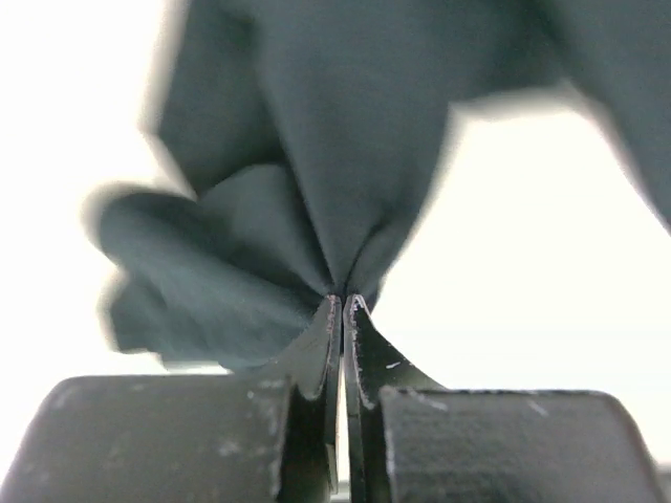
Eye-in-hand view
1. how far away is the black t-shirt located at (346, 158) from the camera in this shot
21.7 cm
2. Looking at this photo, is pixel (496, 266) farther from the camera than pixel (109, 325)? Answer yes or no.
no
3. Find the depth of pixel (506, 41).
19.9 cm
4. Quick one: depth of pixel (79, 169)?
26.9 cm
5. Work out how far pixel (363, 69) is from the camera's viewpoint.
20.2 cm
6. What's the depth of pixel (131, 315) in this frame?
30.4 cm
